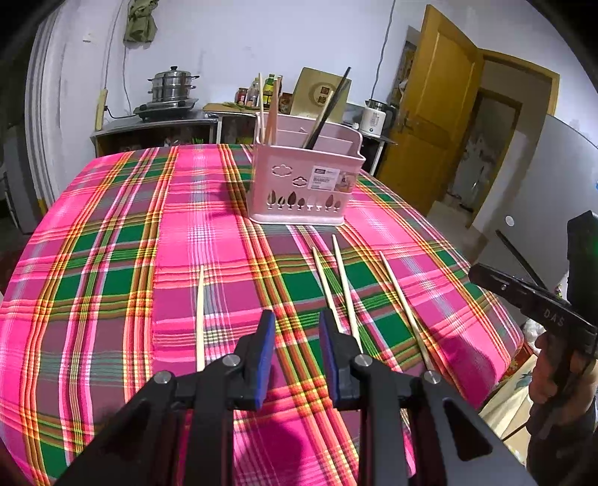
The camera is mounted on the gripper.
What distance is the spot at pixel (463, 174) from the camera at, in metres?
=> Approximately 2.817 metres.
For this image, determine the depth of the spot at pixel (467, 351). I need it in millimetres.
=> 204 millimetres, roughly.
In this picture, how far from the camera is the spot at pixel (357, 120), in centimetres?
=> About 134.7 centimetres.
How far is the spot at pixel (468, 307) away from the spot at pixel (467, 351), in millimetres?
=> About 87 millimetres.
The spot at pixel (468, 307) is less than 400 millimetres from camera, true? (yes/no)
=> Yes
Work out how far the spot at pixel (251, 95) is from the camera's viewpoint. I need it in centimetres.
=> That's 124.6 centimetres.
